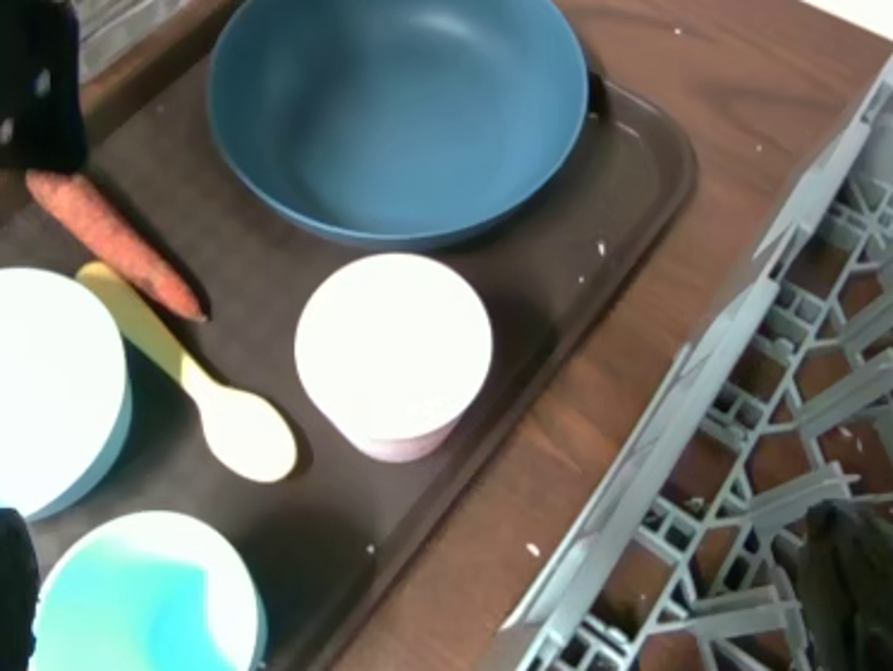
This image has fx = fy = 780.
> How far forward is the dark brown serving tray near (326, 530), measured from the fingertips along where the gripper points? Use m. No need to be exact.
0.20 m
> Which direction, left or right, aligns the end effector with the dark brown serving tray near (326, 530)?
left
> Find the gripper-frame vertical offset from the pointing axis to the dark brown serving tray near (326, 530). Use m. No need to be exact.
0.17 m down
